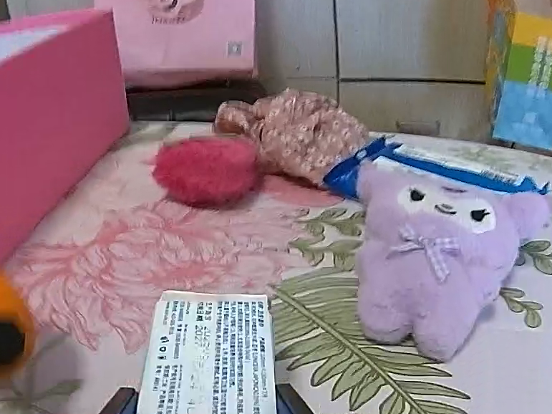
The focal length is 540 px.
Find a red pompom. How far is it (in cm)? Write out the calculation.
Pixel: (206, 173)
Edges: (152, 178), (262, 165)
Apparent span = √((262 - 152)² + (178 - 165)²) = 111 px
Physical span ≈ 6.8 cm
Distance from the camera = focal length · physical span / apparent span = 540 · 6.8 / 111 = 33.1 cm
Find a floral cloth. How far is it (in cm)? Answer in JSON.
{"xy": [299, 130], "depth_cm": 32.8}
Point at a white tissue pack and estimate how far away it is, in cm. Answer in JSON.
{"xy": [206, 410], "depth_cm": 13.0}
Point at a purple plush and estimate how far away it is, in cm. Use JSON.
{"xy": [446, 252], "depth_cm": 21.0}
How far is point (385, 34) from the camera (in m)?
0.957
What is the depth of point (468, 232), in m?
0.217
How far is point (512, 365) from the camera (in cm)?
19.6
